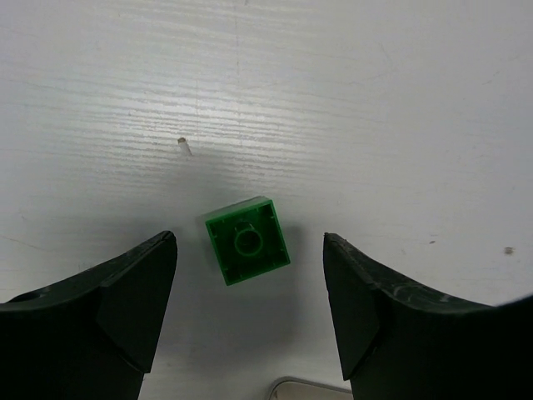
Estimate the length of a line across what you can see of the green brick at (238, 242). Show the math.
Actual size ~ 3.2 cm
Edges: (215, 250), (280, 228)
Size in pixels = sqrt((280 - 215)**2 + (250 - 228)**2) = 69 px
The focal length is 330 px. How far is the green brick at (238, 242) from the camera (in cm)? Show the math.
Depth = focal length * actual size / size in pixels = 330 * 3.2 / 69 = 15.3 cm
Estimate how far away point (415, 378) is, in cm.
6.4
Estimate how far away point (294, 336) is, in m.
0.182
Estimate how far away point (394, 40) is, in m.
0.172
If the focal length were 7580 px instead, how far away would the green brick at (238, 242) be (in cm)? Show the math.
Depth = focal length * actual size / size in pixels = 7580 * 3.2 / 69 = 351.5 cm
